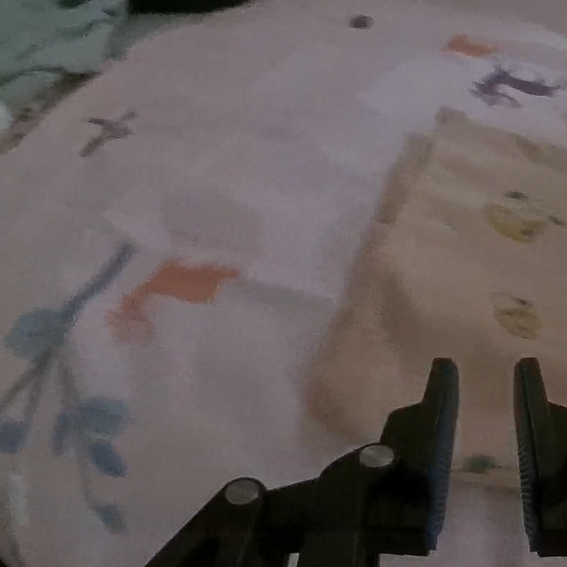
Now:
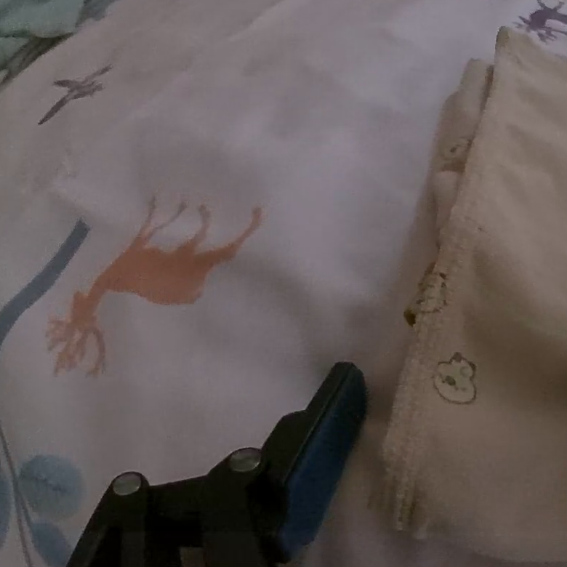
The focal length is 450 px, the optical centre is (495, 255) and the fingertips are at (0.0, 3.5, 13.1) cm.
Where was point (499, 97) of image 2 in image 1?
[427, 167]
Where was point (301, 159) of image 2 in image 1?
[285, 208]
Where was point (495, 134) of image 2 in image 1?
[416, 198]
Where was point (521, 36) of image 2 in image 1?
[458, 113]
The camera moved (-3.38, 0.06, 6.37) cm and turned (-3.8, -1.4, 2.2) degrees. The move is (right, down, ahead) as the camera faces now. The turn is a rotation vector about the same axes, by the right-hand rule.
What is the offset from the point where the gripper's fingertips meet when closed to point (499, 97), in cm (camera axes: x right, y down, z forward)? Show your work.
Same point in image 1: (427, 167)
Lens distortion: small
Corrected for the turn = (427, 167) rotated by (3.8, 1.4, -2.2) degrees = (433, 138)
Parallax in x = 433 - 499 = -66 px
Pixels from centre = 433 - 495 = -62 px
Depth = (focal length · move right - pixels from centre · move ahead) / parallax = (450 · (-3.38) - (-62) · 6.37) / (-66) = (-1521 - (-394.94)) / (-66) = -1126.06 / (-66) = 17.1 cm
Right of the camera ≈ 0.1 cm
Down from the camera ≈ -6.3 cm
From the fingertips = (right, down, depth) - fingertips = (0.1, -6.3, 17.1) - (0.0, 3.5, 13.1) = (0.1, -9.8, 4.0) cm
If I closed now, would that point be between the fingertips? no
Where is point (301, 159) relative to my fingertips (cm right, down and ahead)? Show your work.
Same point in image 1: (285, 208)
Lens distortion: too large to triangulate
Depth by eye ≈ 14.9 cm
Right of the camera ≈ -7.0 cm
Down from the camera ≈ -3.5 cm
From the fingertips = (right, down, depth) - fingertips = (-7.0, -3.5, 14.9) - (0.0, 3.5, 13.1) = (-7.0, -7.0, 1.8) cm
If I closed now, would that point be between the fingertips? no
